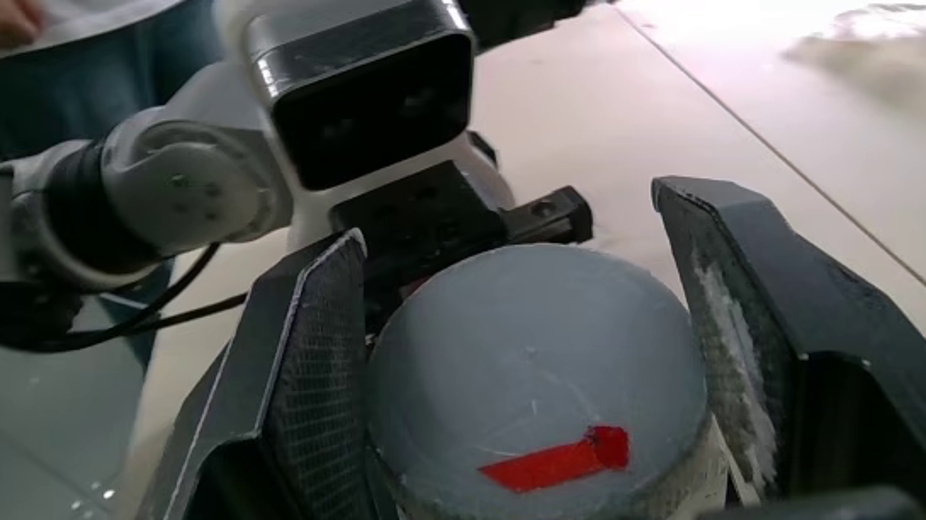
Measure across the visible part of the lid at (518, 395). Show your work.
Physical span ≈ 4.6 cm
Edges: (369, 424), (700, 361)
Span in the image = √((700 - 369)² + (424 - 361)²) = 337 px
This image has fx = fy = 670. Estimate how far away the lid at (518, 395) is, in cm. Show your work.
Distance = focal length × physical span / span in the image = 670 × 4.6 / 337 = 9.1 cm
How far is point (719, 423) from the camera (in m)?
0.083
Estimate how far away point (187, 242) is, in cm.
25.4
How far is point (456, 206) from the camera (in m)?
0.167
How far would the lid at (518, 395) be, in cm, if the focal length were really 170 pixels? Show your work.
Distance = focal length × physical span / span in the image = 170 × 4.6 / 337 = 2.3 cm
